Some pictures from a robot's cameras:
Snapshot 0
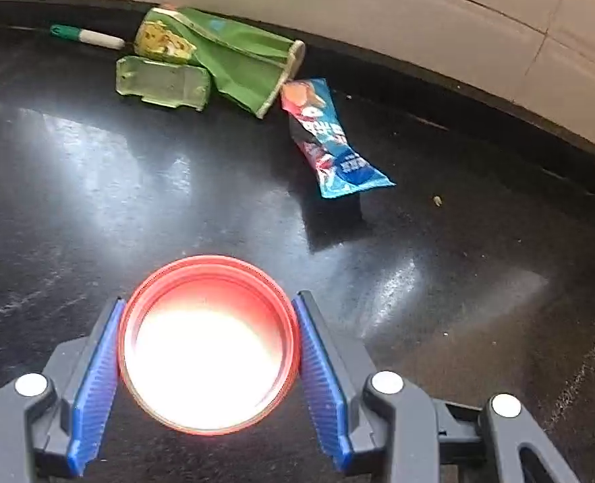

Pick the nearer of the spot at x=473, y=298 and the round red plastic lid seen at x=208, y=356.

round red plastic lid seen at x=208, y=356

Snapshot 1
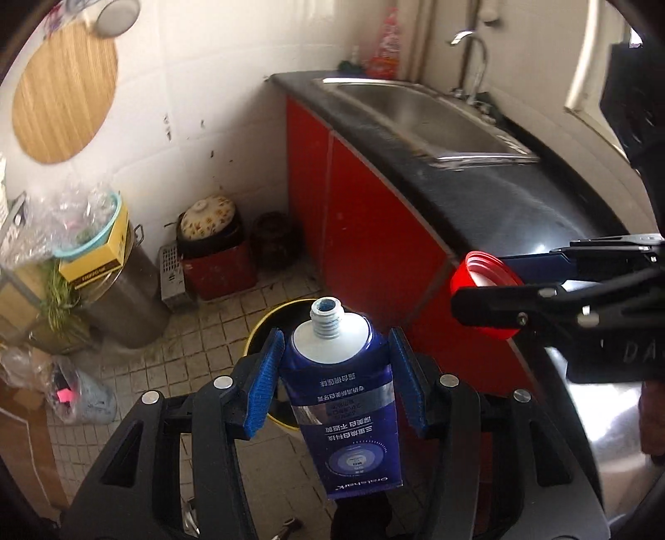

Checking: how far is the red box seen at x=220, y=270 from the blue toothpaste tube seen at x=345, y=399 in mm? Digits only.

938

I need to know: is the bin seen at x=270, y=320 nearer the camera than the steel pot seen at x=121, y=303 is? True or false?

True.

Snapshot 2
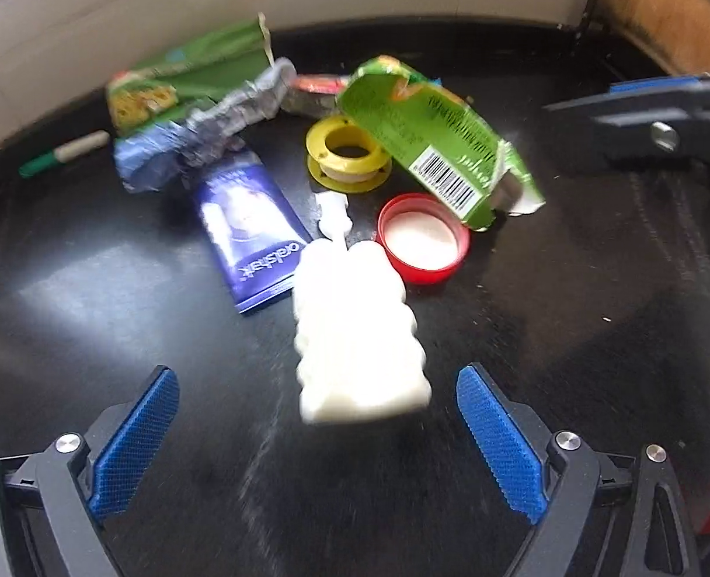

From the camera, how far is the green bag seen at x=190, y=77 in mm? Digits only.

189

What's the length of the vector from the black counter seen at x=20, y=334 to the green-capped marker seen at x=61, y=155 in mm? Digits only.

148

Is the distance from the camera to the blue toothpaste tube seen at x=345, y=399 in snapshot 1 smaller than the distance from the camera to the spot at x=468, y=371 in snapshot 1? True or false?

True.

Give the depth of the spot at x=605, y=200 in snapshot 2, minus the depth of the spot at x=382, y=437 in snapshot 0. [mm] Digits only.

191

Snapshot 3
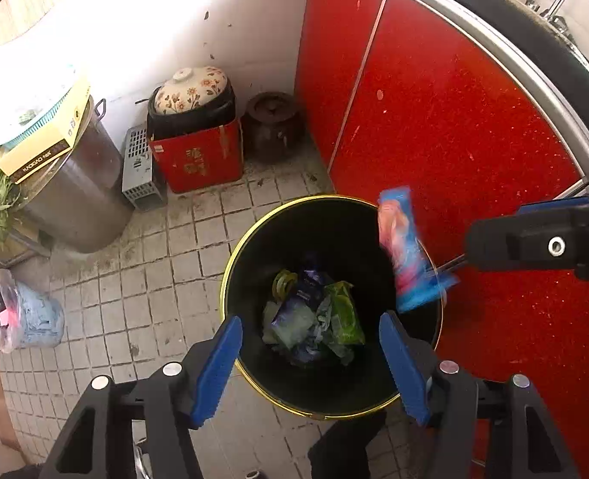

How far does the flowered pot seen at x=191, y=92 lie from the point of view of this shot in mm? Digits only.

612

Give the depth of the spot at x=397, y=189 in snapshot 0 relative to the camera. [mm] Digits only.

303

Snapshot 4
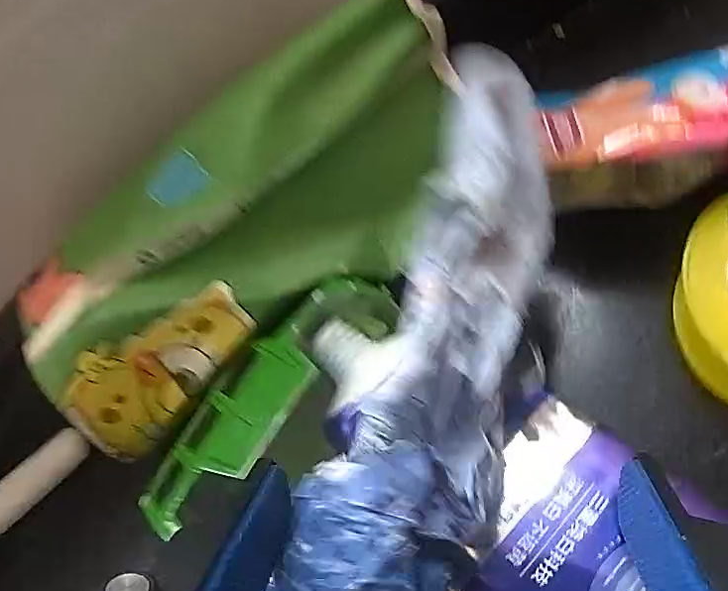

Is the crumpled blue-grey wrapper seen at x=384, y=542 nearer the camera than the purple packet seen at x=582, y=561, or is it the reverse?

crumpled blue-grey wrapper

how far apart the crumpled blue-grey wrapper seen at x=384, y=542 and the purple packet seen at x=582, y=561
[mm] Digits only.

50

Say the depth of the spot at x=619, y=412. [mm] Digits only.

135

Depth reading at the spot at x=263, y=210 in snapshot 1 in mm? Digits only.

1082

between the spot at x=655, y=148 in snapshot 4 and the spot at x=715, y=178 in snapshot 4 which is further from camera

spot at x=715, y=178 in snapshot 4

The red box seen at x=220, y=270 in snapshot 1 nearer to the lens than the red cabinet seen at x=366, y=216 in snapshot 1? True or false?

False.

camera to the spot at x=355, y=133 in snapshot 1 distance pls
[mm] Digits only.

376

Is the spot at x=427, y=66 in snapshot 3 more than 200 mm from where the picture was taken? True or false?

True.

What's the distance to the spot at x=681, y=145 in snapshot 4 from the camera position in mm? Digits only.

129

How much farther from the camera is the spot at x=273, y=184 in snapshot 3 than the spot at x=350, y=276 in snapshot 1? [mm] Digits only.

181

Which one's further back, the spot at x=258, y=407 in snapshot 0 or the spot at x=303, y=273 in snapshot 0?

spot at x=303, y=273 in snapshot 0

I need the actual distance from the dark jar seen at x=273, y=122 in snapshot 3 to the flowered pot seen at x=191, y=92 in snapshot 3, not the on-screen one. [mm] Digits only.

272

